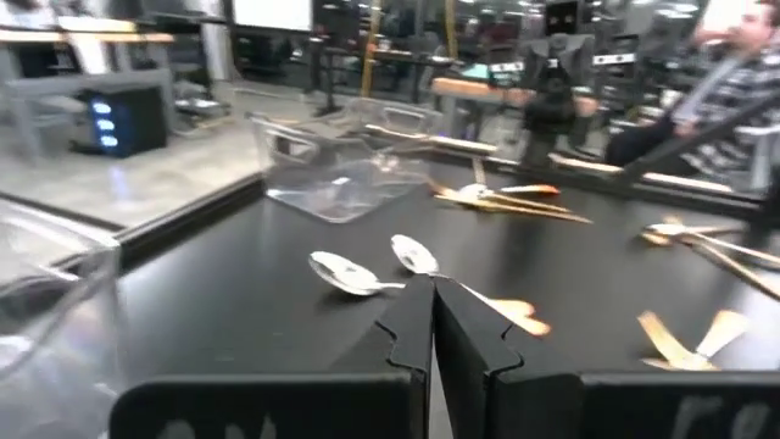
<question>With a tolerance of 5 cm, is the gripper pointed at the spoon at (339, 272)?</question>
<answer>no</answer>
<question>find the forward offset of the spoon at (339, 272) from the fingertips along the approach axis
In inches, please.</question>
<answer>8.6</answer>
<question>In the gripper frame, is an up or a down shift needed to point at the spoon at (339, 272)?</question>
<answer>down</answer>
